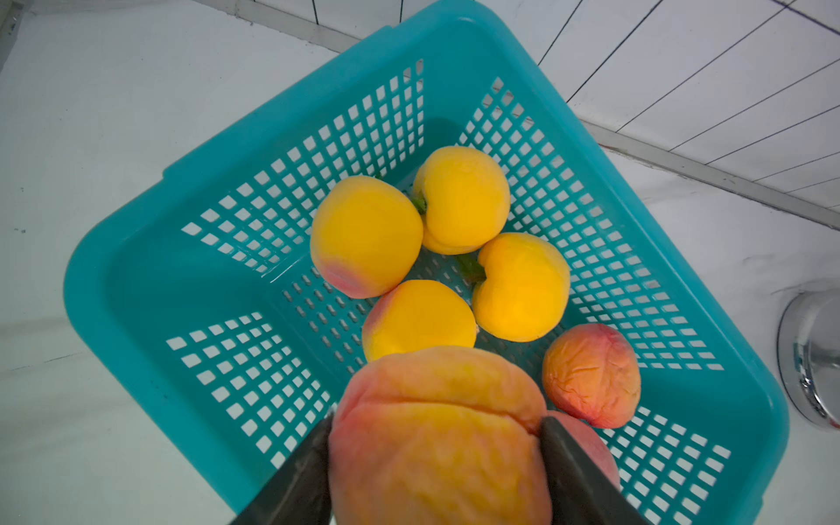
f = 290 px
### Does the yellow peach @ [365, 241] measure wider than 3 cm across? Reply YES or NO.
YES

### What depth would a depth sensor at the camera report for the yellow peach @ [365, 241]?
about 17.8 cm

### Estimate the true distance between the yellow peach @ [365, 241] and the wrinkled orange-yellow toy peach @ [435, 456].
about 12.6 cm

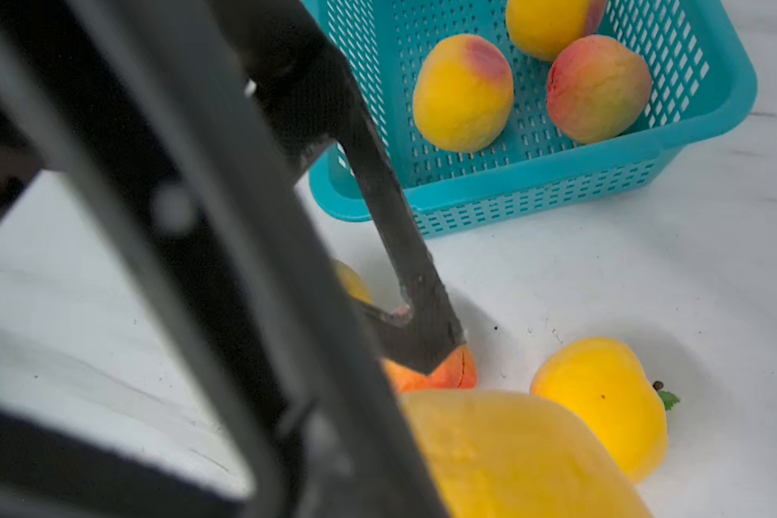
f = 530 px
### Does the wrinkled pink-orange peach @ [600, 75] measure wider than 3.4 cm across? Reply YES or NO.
YES

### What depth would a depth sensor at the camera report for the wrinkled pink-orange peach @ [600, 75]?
about 35.7 cm

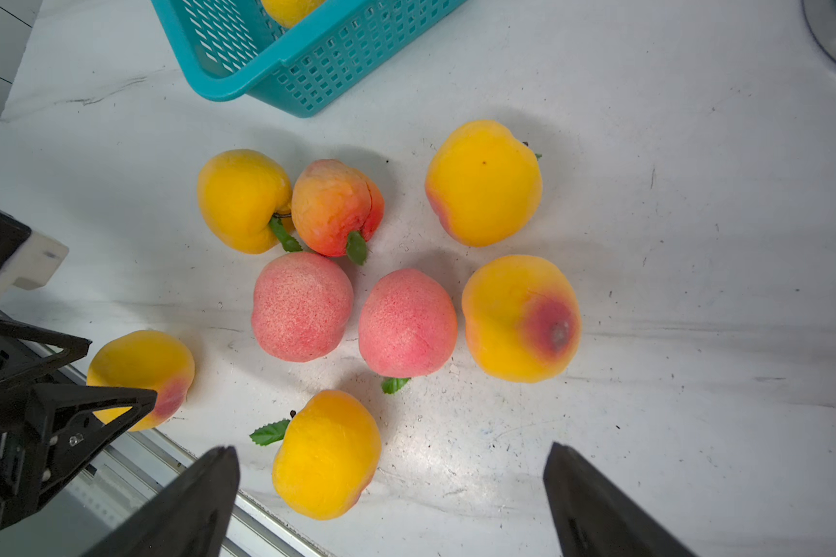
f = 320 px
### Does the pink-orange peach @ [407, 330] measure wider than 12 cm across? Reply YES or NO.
NO

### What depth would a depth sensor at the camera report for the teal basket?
about 20.1 cm

